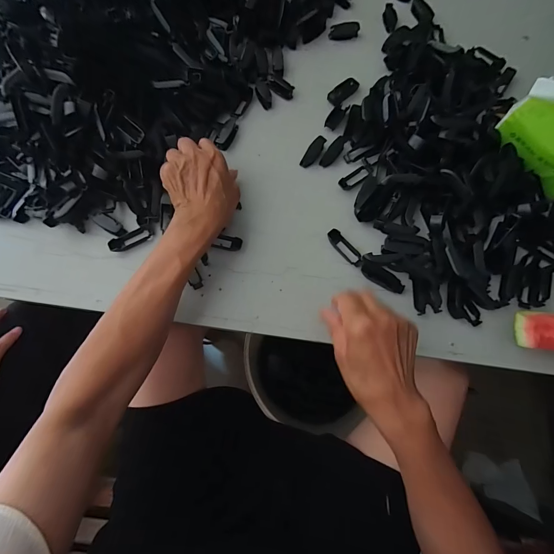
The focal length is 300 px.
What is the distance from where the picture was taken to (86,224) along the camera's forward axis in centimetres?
40.7

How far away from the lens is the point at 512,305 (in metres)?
0.364

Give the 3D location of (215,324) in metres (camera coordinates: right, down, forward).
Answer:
(-0.075, 0.058, 0.370)

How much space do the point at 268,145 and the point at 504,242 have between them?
1.098 feet

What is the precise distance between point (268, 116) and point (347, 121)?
11.9 centimetres

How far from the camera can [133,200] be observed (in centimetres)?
38.8

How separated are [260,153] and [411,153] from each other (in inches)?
8.03

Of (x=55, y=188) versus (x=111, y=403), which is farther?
(x=55, y=188)

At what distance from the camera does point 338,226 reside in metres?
0.399

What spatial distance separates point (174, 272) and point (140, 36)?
0.333m

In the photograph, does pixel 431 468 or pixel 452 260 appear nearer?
pixel 431 468

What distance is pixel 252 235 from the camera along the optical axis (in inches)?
15.61

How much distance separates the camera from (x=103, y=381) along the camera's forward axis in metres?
0.268

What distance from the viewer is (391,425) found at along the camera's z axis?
10.30 inches

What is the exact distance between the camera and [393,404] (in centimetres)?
26.2

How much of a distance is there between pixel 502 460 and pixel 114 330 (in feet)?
3.254

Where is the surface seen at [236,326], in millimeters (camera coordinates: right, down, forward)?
(-49, 60, 368)

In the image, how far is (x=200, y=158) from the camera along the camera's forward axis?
342mm

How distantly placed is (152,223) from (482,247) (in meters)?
0.415

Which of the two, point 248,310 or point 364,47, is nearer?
point 248,310

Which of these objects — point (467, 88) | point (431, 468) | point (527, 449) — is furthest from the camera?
point (527, 449)

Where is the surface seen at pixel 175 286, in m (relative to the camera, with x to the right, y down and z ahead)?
(-0.106, 0.010, 0.317)

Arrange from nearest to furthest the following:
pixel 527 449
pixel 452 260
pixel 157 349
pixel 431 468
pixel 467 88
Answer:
pixel 431 468 < pixel 157 349 < pixel 452 260 < pixel 467 88 < pixel 527 449
